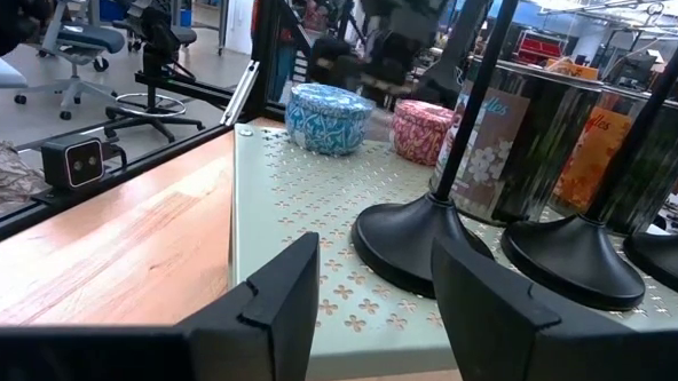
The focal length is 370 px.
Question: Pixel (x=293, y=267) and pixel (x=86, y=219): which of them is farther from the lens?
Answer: pixel (x=86, y=219)

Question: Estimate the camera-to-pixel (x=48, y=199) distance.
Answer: About 39 centimetres from the camera.

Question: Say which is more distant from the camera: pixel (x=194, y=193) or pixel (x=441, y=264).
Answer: Pixel (x=194, y=193) is farther.

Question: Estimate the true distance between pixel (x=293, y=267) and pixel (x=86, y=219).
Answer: I'd say 38 centimetres.

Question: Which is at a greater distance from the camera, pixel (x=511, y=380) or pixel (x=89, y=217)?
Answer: I think pixel (x=89, y=217).

